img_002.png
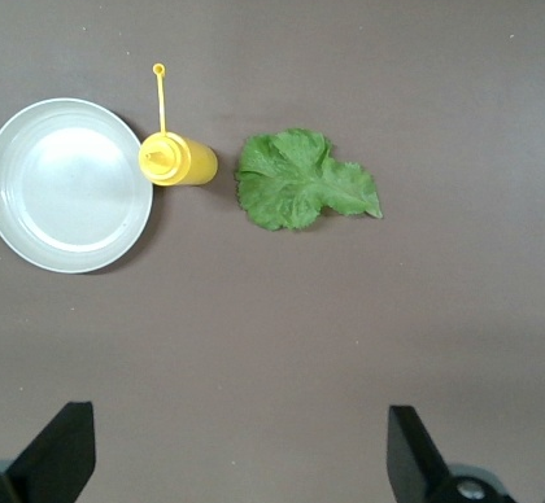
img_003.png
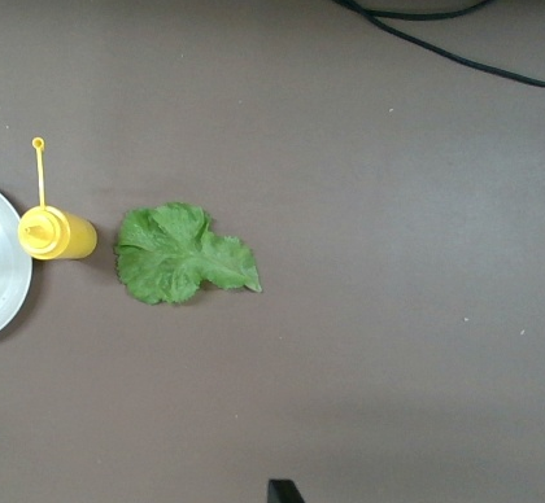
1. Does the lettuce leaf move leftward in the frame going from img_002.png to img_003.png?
yes
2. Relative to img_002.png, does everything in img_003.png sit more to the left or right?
left
